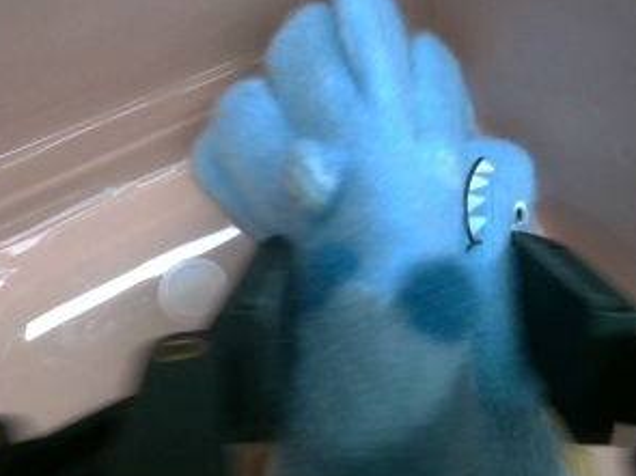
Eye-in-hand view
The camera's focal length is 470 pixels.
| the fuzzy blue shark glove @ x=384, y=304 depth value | 9 centimetres |
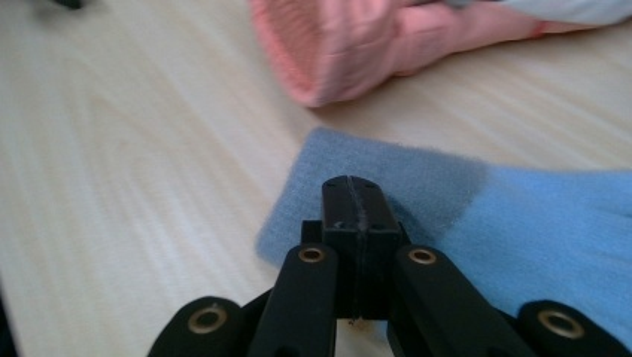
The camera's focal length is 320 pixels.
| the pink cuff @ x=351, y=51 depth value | 10 centimetres |
